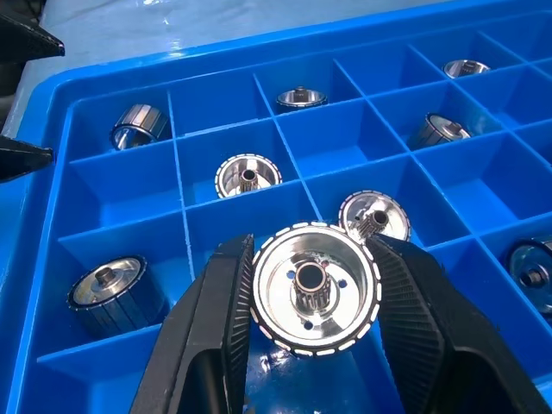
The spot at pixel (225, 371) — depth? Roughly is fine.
0.06m
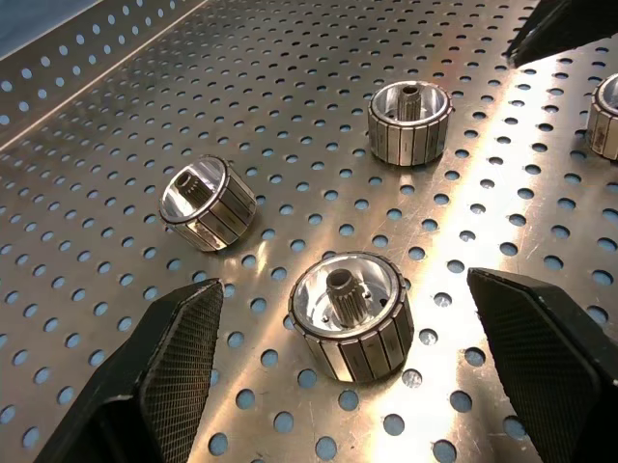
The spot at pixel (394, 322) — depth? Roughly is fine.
0.11m
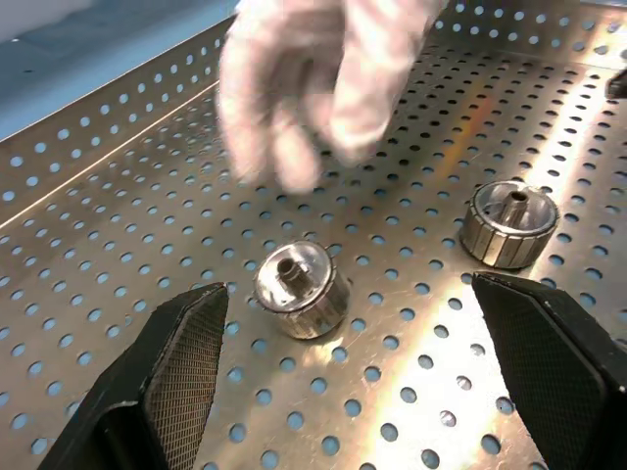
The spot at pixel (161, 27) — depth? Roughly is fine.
0.40m
